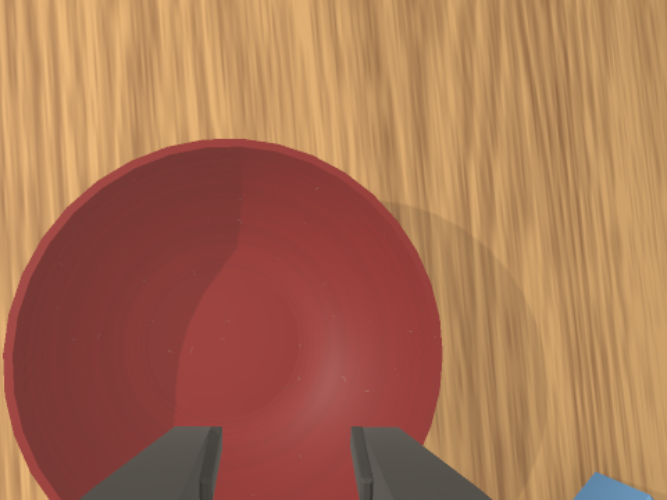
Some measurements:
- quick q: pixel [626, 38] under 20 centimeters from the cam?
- No
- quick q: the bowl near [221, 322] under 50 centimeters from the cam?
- Yes
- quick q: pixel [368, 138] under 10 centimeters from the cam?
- No
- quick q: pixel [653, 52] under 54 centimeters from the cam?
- Yes
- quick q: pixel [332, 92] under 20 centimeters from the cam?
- No
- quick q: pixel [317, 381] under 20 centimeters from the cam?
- No
